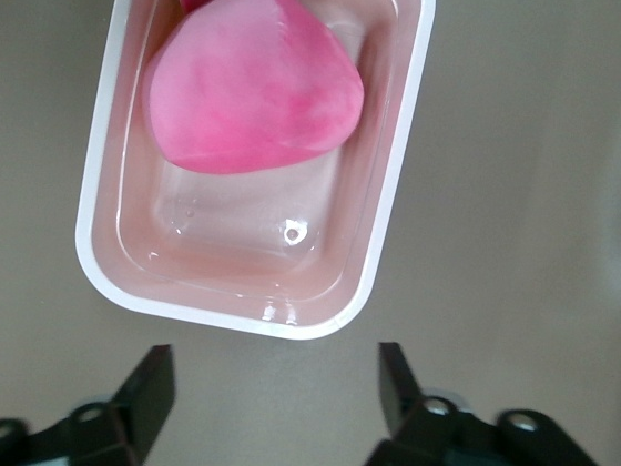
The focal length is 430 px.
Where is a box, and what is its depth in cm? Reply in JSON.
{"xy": [268, 252], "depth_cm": 46.8}
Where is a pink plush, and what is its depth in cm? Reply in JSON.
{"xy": [253, 88], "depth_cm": 33.9}
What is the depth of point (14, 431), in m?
0.10
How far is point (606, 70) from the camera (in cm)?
49.0
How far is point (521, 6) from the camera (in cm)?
47.4
